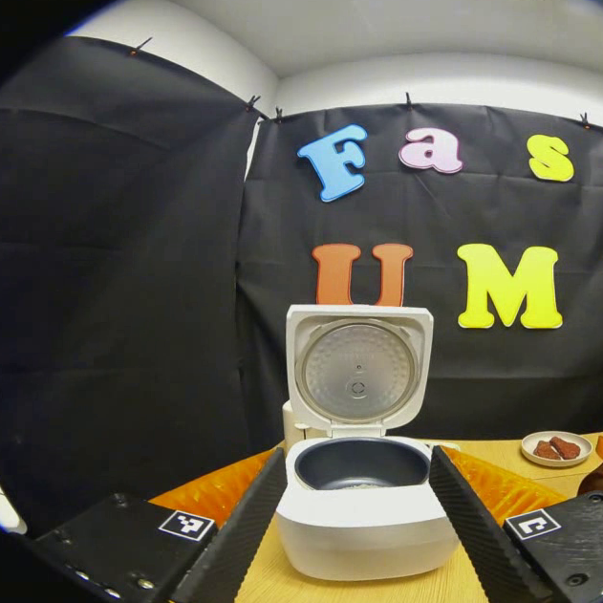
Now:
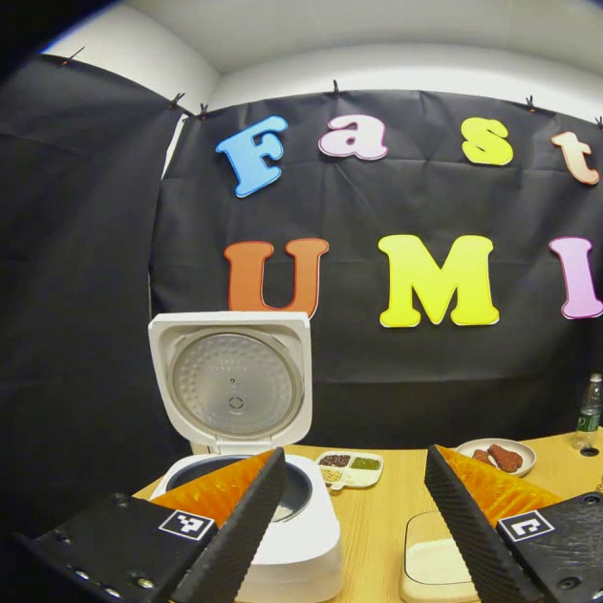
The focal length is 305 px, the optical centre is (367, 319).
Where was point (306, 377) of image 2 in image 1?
[424, 366]
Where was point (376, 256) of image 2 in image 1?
[455, 263]
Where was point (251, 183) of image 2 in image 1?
[336, 189]
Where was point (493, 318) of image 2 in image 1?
[557, 323]
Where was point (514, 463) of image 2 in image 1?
[573, 452]
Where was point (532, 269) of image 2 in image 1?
[591, 278]
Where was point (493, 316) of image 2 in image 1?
[557, 321]
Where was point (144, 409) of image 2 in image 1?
[223, 399]
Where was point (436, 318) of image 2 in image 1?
[507, 321]
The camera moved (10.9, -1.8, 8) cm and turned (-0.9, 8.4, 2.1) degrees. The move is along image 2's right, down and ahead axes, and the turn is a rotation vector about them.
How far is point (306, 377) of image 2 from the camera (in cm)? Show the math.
Match in image 1: (424, 366)
Lens distortion: too large to triangulate
Estimated depth ≈ 41.6 cm
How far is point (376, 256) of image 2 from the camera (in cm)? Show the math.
Match in image 1: (455, 263)
Lens distortion: too large to triangulate
Estimated depth ≈ 84.3 cm
